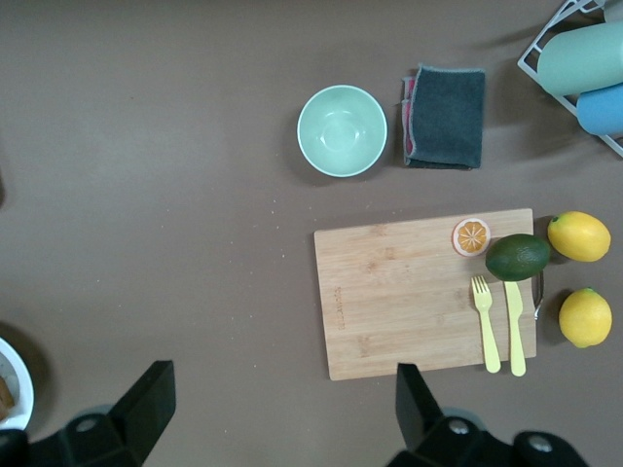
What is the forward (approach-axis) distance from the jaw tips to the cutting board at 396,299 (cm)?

39.9

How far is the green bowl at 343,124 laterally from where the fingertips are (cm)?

right by 5.6

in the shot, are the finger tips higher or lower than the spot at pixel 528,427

higher

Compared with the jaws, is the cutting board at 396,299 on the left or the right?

right

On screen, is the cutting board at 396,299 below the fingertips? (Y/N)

N

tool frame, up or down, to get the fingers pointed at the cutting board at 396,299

down

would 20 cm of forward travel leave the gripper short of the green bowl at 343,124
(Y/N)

Y

